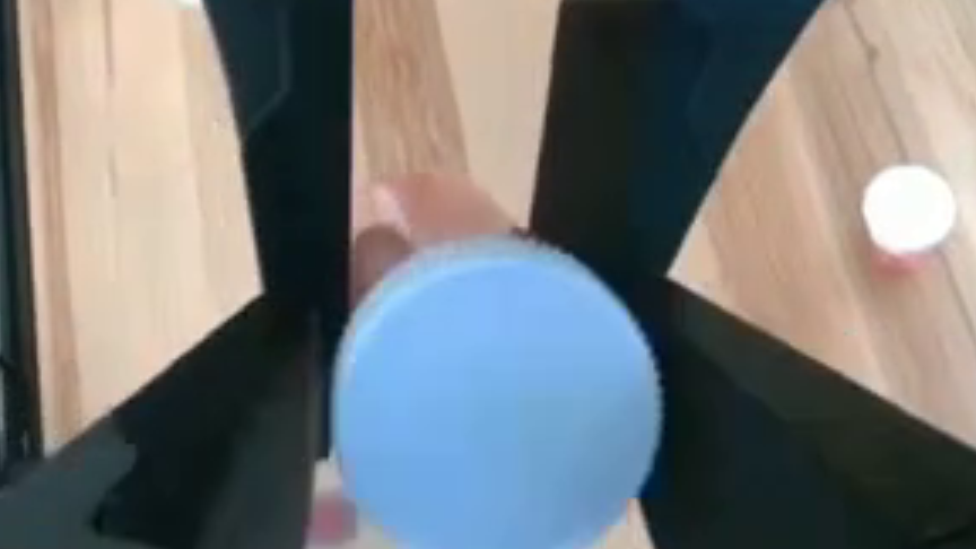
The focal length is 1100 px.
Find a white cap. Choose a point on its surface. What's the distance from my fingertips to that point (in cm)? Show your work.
Where the fingertips would meet: pixel (478, 321), depth ≈ 10.9 cm
White cap: pixel (496, 367), depth ≈ 9.0 cm
Forward = object depth − fingertip depth = 9.0 − 10.9 = -1.9 cm
Right of the fingertips ≈ 0.0 cm
Down from the fingertips ≈ 0.1 cm
Total distance = √(forward² + right² + down²) = √((-1.9)² + 0.0² + 0.1²) = 1.9 cm
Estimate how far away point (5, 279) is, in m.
0.560
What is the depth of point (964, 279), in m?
0.390
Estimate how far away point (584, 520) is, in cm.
9.2
